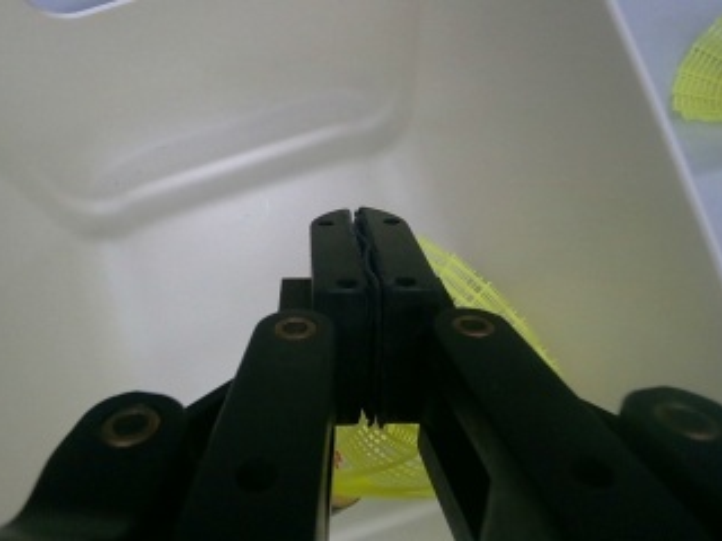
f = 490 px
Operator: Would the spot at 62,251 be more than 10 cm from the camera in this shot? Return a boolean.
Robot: True
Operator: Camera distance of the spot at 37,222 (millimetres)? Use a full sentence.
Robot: The z-distance from the camera to the spot at 37,222 is 212 mm.
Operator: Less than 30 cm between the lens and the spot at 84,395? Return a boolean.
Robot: True
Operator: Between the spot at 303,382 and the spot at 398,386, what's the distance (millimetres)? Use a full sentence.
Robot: A straight line from the spot at 303,382 to the spot at 398,386 would be 28 mm long.
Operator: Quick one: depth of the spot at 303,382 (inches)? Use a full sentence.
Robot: In camera coordinates, the spot at 303,382 has a depth of 2.6 in.
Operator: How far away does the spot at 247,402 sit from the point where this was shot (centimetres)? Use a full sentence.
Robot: Relative to the camera, the spot at 247,402 sits at a depth of 6.2 cm.
